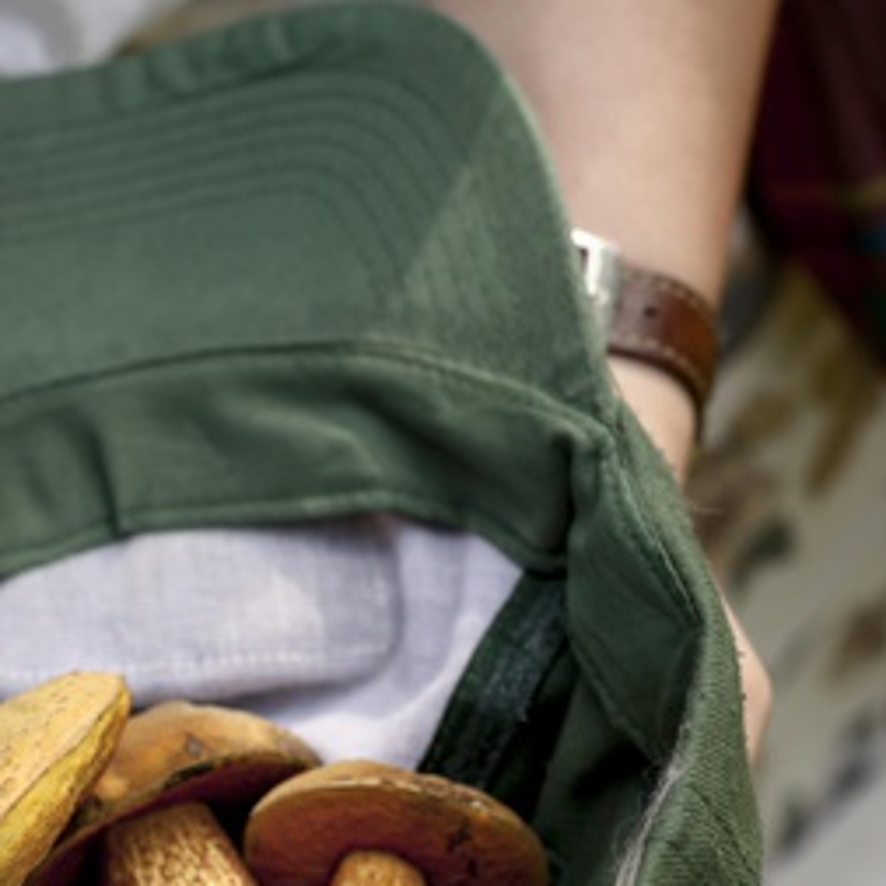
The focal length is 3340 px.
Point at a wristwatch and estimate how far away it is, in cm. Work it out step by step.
Location: (649, 313)
Endpoints: (569, 236), (709, 376)
Apparent size = sqrt((709 - 569)^2 + (376 - 236)^2) = 198 px
Actual size ≈ 3.9 cm
Distance = focal length * actual size / apparent size = 3340 * 3.9 / 198 = 65.8 cm
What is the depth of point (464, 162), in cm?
65.8
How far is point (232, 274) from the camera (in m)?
0.666
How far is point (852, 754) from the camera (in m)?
0.873
